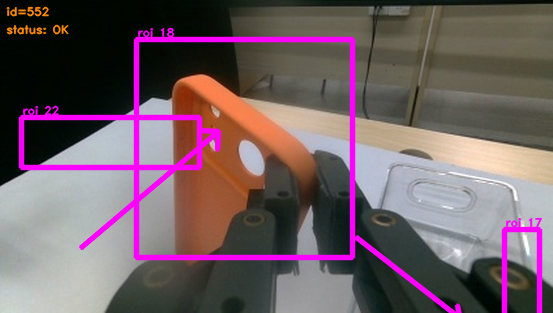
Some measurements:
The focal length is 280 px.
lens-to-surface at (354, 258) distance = 8 cm
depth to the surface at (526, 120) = 148 cm
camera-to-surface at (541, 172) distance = 36 cm
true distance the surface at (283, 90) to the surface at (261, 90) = 18 cm
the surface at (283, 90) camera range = 214 cm
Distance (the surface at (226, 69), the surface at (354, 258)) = 148 cm
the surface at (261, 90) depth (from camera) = 219 cm
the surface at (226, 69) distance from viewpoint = 145 cm
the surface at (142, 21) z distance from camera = 137 cm
